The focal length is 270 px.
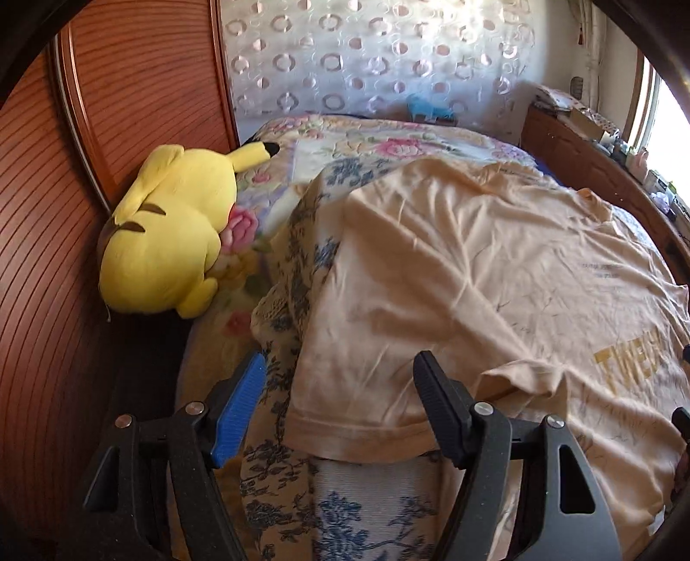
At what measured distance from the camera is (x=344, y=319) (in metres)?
0.152

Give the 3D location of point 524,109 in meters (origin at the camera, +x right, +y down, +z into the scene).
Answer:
(1.449, -1.415, 1.330)

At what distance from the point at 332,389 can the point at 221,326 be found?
34.2 centimetres

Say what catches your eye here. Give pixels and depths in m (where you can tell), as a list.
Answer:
- wooden wardrobe [64, 215]
- T-shirt [496, 275]: 0.170 m

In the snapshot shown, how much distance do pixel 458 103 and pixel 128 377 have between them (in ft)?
7.258

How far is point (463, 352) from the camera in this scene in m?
0.134

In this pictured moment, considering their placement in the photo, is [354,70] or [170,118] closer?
[170,118]

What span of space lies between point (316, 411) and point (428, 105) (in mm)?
1973

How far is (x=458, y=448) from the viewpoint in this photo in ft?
0.202

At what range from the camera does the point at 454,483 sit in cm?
9.4

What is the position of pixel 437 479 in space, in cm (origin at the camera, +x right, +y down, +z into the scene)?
(4.8, 9.1, 9.8)

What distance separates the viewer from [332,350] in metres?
0.140

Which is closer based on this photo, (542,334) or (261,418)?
(542,334)

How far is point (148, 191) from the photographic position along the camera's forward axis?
366 millimetres

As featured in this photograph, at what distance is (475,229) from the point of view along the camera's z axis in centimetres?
19.8

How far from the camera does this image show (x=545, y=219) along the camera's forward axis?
0.213 meters

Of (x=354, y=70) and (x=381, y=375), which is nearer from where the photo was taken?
(x=381, y=375)

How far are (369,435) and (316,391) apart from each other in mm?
34
